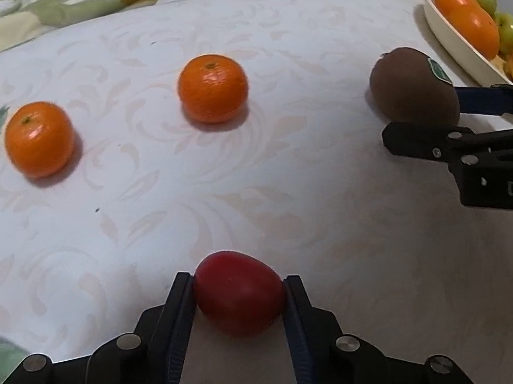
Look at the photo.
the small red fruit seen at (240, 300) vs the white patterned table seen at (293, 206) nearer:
The small red fruit.
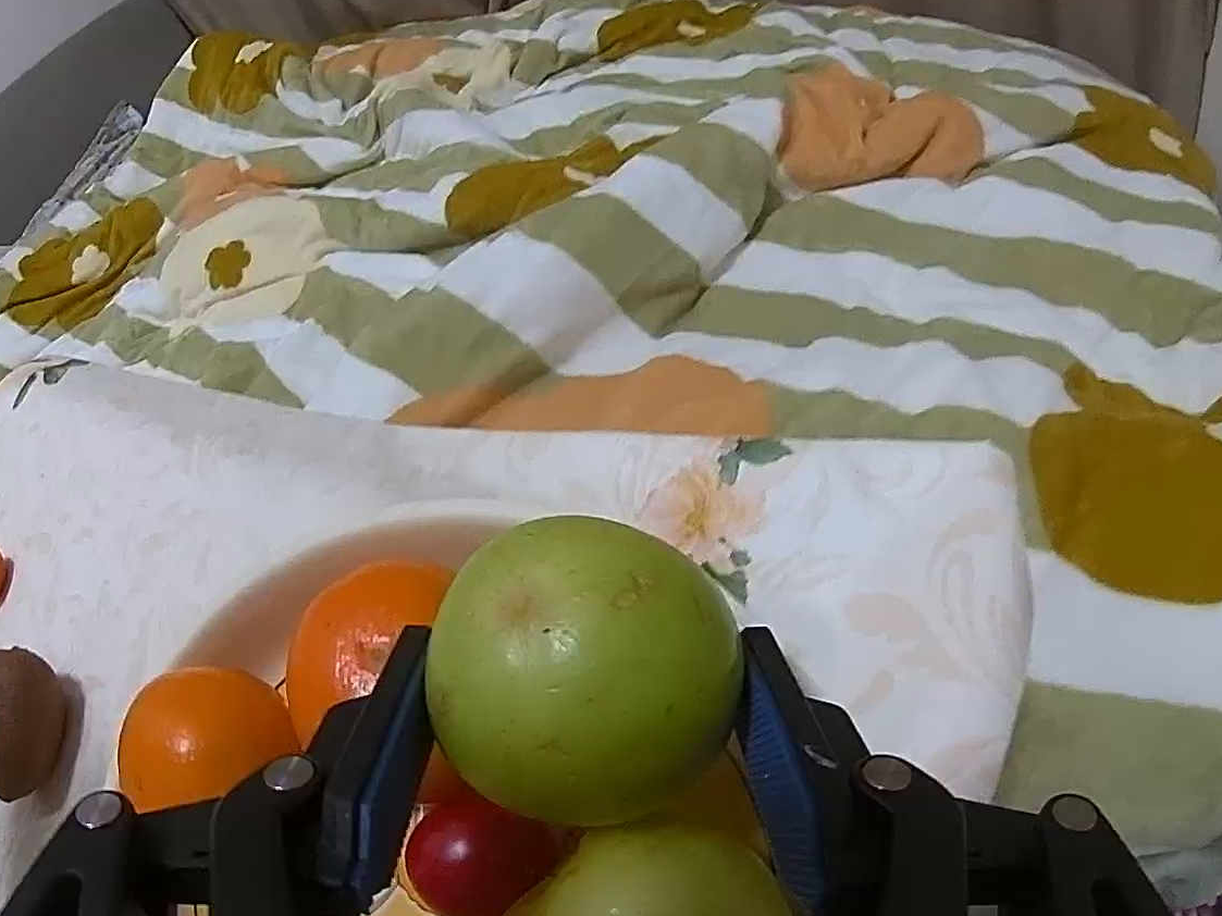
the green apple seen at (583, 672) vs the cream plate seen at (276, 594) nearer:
The green apple.
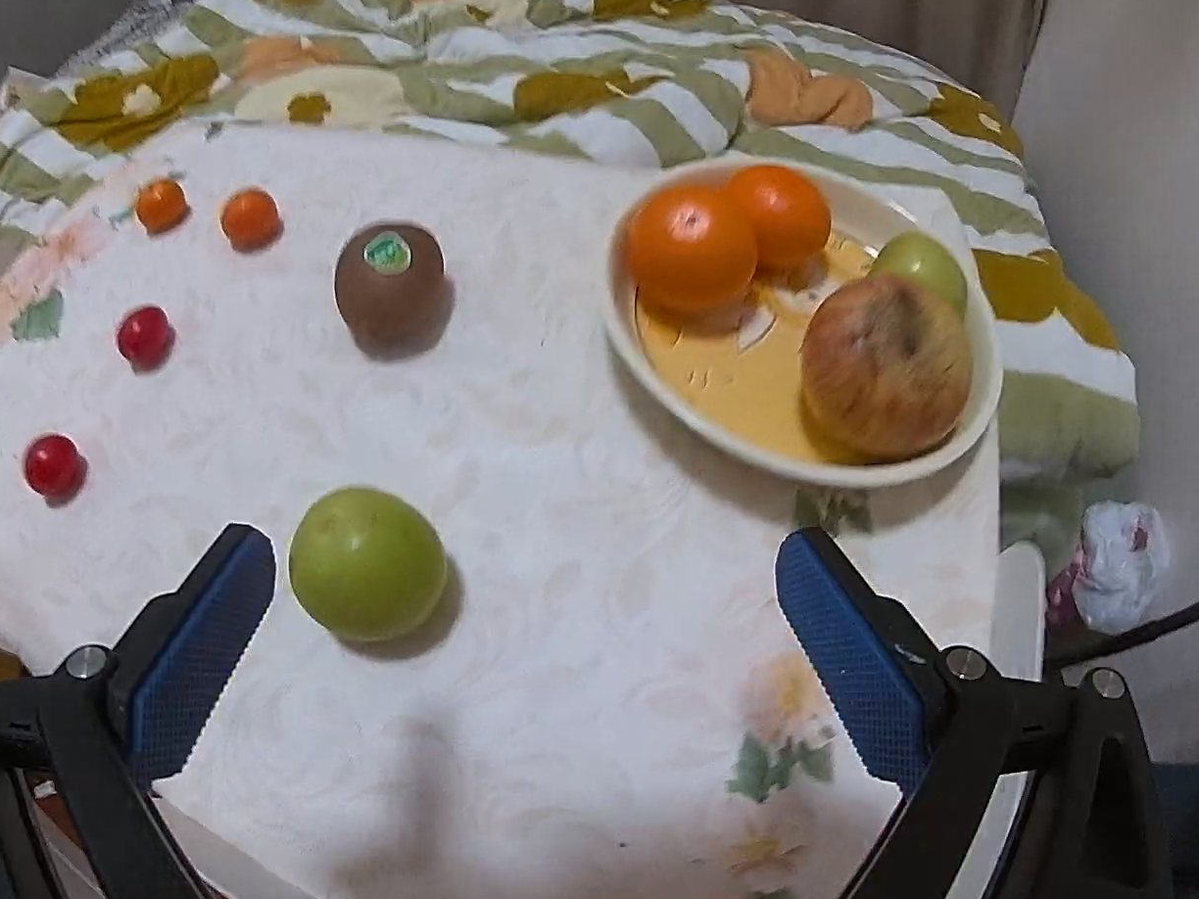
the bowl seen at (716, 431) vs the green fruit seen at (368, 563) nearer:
The green fruit.
